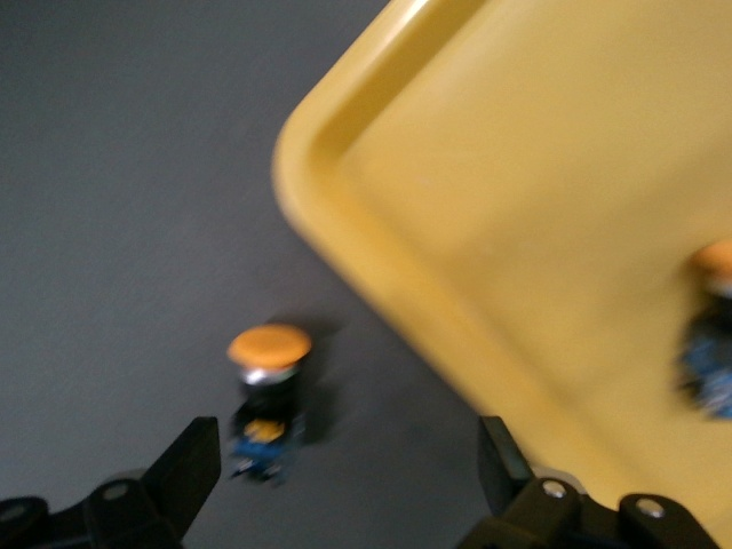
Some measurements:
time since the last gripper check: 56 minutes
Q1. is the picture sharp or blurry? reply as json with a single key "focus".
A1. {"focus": "blurry"}

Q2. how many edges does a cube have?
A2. a cube has 12 edges.

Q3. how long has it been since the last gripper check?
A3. 56 minutes

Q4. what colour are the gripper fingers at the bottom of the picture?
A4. the gripper fingers are black.

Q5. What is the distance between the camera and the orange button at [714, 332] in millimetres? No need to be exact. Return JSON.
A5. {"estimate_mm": 216}

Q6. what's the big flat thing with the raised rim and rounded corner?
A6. it looks like a plastic tray.

